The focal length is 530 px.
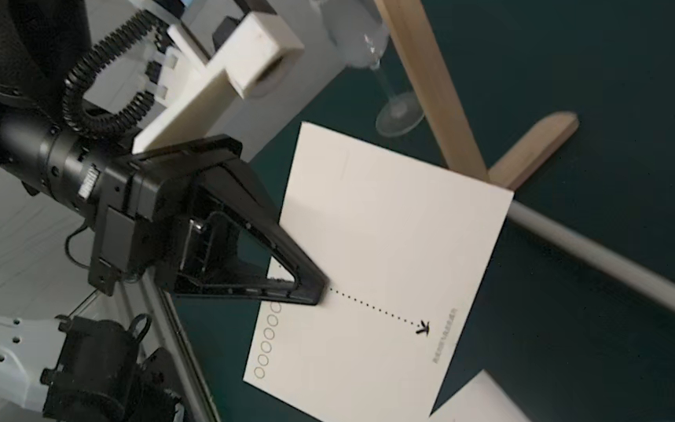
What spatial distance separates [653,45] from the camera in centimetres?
56.9

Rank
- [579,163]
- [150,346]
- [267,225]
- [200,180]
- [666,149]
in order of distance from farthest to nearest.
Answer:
[150,346]
[579,163]
[666,149]
[267,225]
[200,180]

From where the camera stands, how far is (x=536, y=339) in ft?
1.414

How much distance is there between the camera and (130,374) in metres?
0.475

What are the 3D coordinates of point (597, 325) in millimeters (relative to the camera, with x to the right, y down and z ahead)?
(194, 82, 416)

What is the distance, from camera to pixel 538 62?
2.080ft

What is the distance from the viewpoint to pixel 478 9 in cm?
76.0

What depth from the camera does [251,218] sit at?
275 millimetres

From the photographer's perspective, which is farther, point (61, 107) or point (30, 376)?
point (30, 376)

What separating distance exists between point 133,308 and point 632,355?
0.574 metres

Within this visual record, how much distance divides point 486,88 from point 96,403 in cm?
52.4

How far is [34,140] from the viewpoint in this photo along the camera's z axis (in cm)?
27.2

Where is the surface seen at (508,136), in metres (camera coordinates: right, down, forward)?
(0.177, -0.072, 0.582)

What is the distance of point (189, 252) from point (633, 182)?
15.44 inches

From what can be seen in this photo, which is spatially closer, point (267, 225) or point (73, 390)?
point (267, 225)

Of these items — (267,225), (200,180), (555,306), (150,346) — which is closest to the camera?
(200,180)

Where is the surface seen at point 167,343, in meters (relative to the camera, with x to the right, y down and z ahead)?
(-0.202, 0.147, 0.606)

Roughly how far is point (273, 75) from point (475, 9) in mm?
586

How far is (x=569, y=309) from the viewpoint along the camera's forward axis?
435 mm

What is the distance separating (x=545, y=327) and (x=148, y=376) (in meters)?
0.415

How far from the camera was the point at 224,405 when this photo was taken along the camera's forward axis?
1.736 feet

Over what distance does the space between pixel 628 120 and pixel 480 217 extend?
33.1 cm

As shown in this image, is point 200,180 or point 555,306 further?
point 555,306
